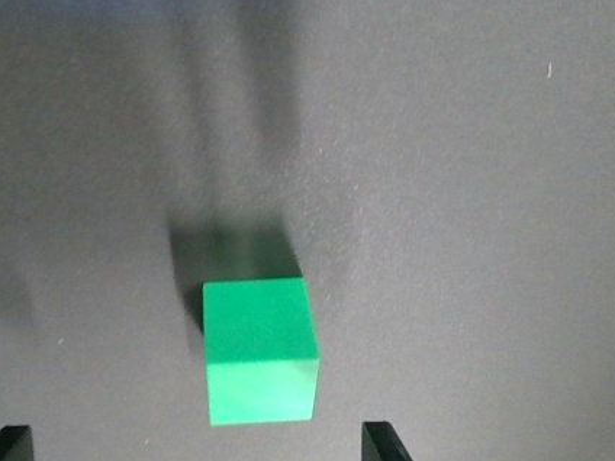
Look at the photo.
Prompt: gripper aperture needed for the green cube at [261, 344], in m?
Response: 0.034 metres

